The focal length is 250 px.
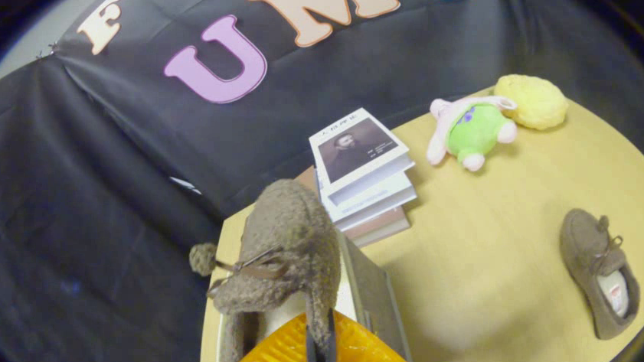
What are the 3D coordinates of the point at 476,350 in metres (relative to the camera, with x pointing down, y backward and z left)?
(0.237, -0.200, -0.202)

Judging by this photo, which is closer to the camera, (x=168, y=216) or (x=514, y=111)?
(x=514, y=111)

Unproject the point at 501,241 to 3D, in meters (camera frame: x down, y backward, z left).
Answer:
(0.093, -0.298, -0.273)

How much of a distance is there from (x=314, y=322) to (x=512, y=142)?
54.5 cm

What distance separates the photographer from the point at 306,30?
0.61 m

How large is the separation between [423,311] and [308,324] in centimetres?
26.2

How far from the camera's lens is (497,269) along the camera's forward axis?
0.885ft

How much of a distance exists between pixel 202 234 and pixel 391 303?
812 millimetres

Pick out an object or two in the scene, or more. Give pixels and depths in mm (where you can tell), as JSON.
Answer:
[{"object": "green plush", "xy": [474, 132], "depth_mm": 387}, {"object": "tabletop", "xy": [495, 291], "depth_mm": 248}, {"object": "box", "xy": [368, 291]}, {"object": "yellow plush", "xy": [531, 101]}, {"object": "fuzzy brown shoe", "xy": [280, 255], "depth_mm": 132}]

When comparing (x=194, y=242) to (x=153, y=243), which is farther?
(x=194, y=242)

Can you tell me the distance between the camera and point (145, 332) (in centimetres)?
44.6

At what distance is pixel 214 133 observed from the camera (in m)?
0.82

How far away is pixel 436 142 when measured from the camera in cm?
47.6

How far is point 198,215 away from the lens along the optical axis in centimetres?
90.4

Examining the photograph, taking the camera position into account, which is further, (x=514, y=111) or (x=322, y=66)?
(x=322, y=66)

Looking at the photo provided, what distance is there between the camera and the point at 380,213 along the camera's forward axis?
0.41 metres

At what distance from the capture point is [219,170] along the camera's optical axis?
91.6cm

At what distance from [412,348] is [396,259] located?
0.17 meters
